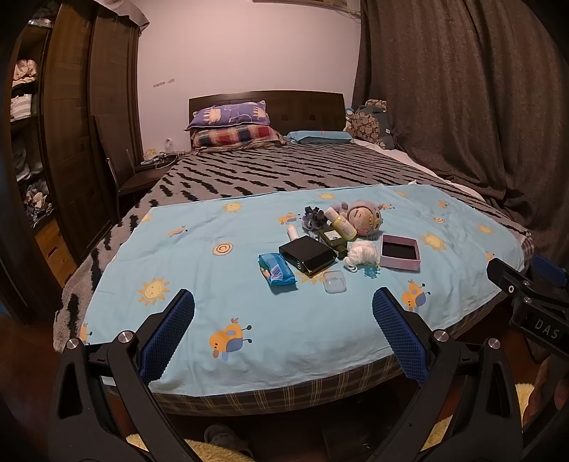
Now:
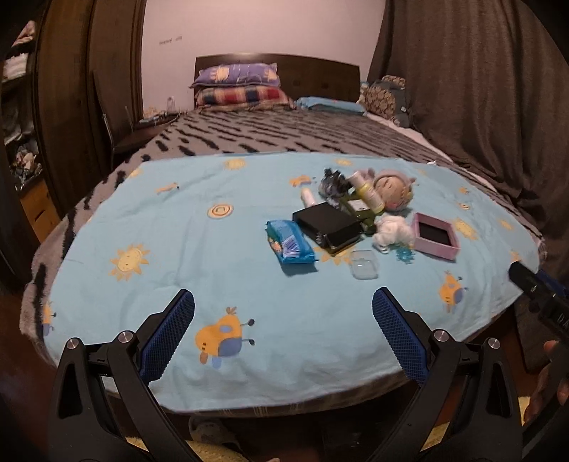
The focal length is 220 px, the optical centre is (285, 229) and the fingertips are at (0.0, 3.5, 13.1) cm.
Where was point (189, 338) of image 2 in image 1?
[205, 340]
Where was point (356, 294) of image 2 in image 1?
[328, 304]
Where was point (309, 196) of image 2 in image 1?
[293, 231]
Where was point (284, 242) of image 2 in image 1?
[272, 270]
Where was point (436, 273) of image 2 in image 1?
[400, 282]
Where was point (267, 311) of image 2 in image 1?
[261, 319]
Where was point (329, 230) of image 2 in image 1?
[306, 258]
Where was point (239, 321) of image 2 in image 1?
[240, 327]
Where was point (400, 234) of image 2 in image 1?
[365, 255]
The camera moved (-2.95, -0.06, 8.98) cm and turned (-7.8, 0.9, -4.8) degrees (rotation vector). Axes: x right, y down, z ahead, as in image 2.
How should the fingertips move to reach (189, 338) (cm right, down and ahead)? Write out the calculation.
Same point in image 1: (205, 340)
Lens distortion: too large to triangulate
Estimated depth ≈ 17.8 cm
Right of the camera ≈ -9.2 cm
Down from the camera ≈ 10.5 cm
Offset = (right, down, depth) − fingertips = (-9.2, 10.5, 17.8) − (0.0, 3.5, 13.1) = (-9.2, 7.0, 4.7) cm
Between the fingers? no
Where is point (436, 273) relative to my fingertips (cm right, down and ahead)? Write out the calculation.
Same point in image 1: (400, 282)
Lens distortion: too large to triangulate
Estimated depth ≈ 24.6 cm
Right of the camera ≈ 20.9 cm
Down from the camera ≈ 6.1 cm
Offset = (right, down, depth) − fingertips = (20.9, 6.1, 24.6) − (0.0, 3.5, 13.1) = (20.9, 2.6, 11.5) cm
Between the fingers? no
